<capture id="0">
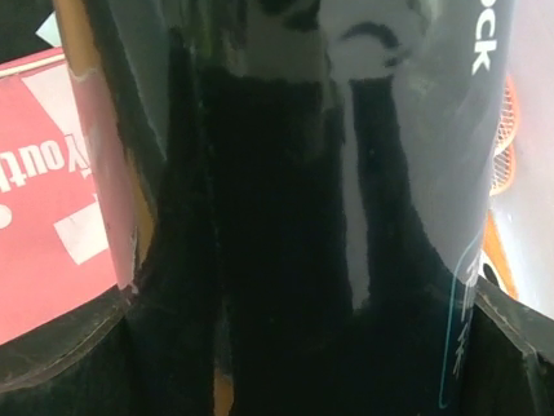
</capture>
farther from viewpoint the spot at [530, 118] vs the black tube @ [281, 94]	spot at [530, 118]
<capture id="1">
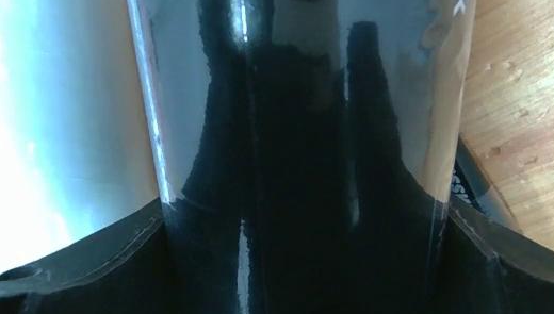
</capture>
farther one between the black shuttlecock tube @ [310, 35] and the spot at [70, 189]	spot at [70, 189]
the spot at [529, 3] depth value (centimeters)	13.3
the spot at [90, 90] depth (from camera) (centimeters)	14.3
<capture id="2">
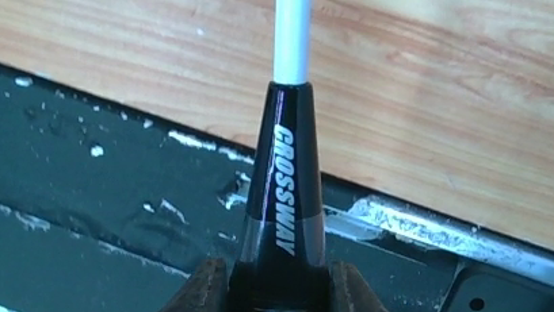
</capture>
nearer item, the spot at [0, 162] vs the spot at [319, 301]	spot at [319, 301]
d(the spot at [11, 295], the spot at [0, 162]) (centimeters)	6.8
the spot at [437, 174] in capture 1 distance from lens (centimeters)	8.6
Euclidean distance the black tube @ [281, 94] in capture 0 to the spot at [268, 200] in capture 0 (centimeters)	1.4
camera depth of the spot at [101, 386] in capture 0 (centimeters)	9.8
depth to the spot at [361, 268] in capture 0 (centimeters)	7.8
